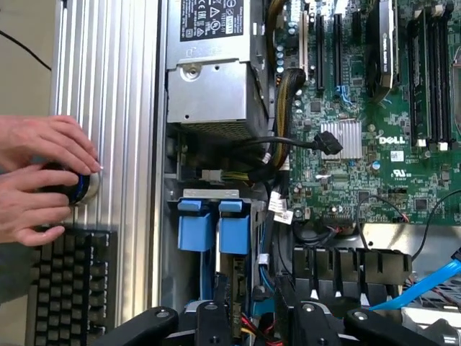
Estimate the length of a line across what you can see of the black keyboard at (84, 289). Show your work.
Physical size ≈ 12.0 cm
Edge pixels: (31, 286), (114, 291)
Apparent size = √((114 − 31)² + (291 − 286)²) = 83 px
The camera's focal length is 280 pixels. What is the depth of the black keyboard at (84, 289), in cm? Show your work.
Depth = focal length × physical size / apparent size = 280 × 12.0 / 83 = 40.5 cm
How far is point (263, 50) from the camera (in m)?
0.30
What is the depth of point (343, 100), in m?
0.33
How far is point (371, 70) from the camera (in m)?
0.29
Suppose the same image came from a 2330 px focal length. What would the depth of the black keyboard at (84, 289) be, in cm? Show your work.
Depth = focal length × physical size / apparent size = 2330 × 12.0 / 83 = 336.9 cm
